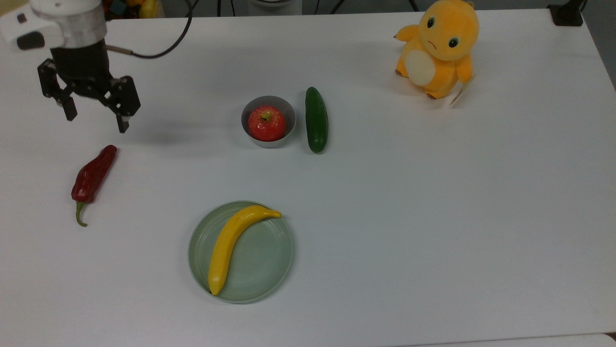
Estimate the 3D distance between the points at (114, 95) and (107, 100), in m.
0.02
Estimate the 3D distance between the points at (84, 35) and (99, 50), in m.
0.05
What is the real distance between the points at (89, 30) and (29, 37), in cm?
7.1
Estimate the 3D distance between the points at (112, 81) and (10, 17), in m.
0.15
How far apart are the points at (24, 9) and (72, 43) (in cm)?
7.1
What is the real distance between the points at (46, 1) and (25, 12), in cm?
5.1
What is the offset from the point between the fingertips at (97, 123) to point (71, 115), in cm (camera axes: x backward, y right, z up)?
0.8, -4.1, 1.2
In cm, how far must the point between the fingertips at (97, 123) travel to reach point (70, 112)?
4.5
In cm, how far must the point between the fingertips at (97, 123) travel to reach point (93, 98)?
6.5
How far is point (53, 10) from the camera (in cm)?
54.5
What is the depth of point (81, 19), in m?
0.56
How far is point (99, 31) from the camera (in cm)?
59.6
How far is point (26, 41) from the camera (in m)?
0.55
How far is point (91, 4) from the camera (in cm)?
56.6
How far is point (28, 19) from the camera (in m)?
0.56
